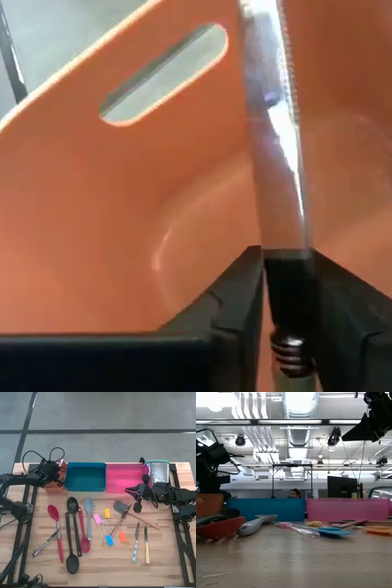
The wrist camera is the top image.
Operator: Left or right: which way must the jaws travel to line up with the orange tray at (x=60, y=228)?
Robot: left
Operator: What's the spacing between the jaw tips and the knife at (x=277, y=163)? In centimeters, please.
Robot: 3.7
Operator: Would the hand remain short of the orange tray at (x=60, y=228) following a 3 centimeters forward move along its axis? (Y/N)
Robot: N
